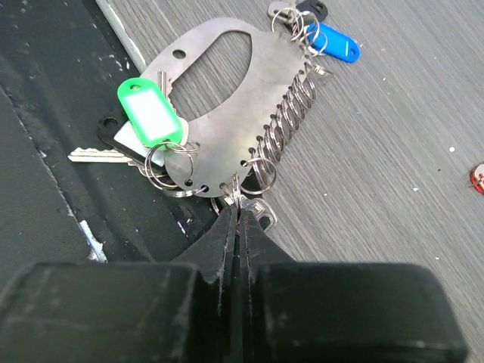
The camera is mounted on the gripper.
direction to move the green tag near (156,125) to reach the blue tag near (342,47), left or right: right
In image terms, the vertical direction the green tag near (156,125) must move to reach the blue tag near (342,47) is up.
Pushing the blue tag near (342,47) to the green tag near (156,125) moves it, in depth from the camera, closer
